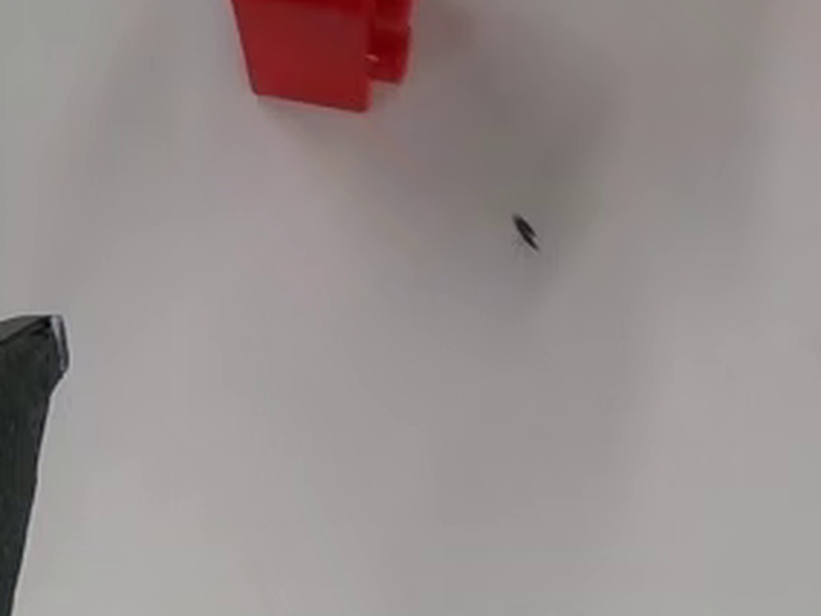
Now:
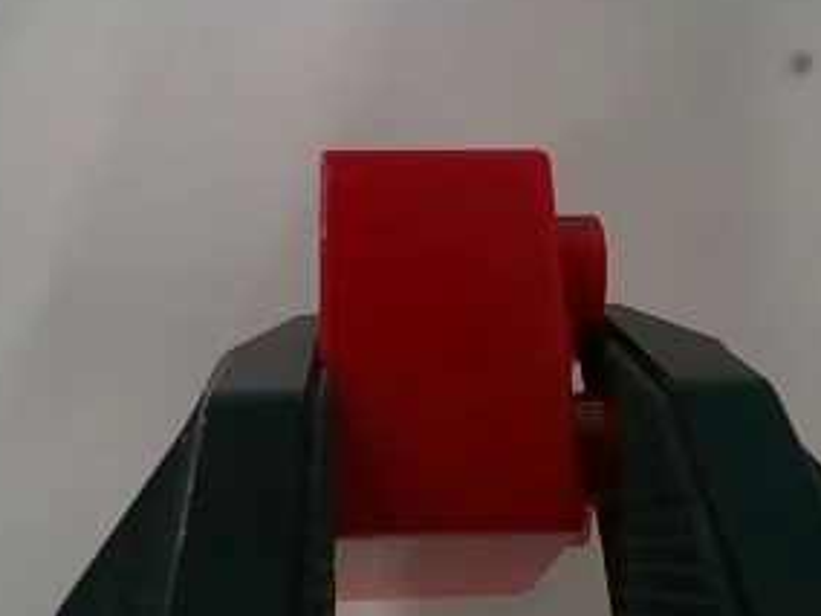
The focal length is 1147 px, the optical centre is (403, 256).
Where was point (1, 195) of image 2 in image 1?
out of view
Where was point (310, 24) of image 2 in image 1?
out of view
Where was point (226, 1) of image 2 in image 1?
out of view
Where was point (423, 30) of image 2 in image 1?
out of view
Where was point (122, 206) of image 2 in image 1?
out of view
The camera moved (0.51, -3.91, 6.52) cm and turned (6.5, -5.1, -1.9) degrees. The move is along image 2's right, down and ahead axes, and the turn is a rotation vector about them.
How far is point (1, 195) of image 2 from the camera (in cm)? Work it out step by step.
Match in image 1: out of view, so can't triangulate
Depth by eye ≈ 14.8 cm
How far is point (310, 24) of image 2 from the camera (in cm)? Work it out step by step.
Match in image 1: out of view, so can't triangulate
Depth by eye ≈ 15.6 cm
